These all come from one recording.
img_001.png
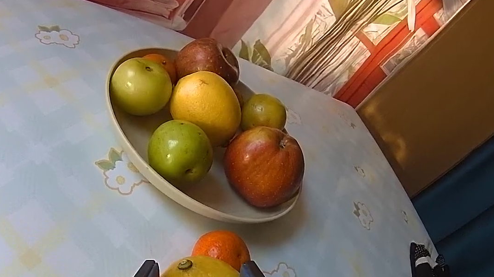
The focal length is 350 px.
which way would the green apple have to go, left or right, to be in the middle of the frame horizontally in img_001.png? right
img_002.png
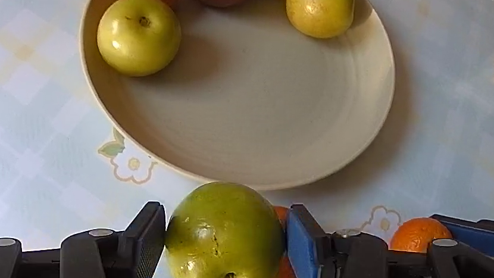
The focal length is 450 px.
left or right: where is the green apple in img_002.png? left
